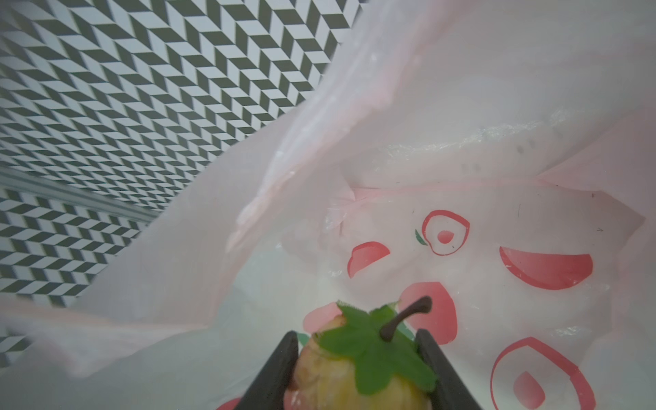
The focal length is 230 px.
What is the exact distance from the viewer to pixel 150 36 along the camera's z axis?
294 millimetres

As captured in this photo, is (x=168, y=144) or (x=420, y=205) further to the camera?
(x=168, y=144)

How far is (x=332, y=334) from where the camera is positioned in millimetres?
76

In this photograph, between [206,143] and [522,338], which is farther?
[206,143]

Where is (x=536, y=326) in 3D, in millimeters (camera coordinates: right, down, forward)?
(151, 85, 174)

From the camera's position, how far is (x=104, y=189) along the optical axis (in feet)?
1.88

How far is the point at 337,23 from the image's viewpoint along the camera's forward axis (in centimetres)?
30.0

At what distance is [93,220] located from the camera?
1.897 ft

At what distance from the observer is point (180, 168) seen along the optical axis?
525mm

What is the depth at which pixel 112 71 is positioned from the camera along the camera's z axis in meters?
0.33

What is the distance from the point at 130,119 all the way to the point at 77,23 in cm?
14.5

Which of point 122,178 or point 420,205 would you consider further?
point 122,178

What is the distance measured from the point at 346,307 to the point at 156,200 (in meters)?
0.75

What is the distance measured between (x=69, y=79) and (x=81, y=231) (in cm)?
40.3

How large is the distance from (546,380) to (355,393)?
0.612 feet

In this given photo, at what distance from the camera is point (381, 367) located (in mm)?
68

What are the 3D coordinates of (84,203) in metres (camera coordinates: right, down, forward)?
(-0.626, -0.008, 0.566)
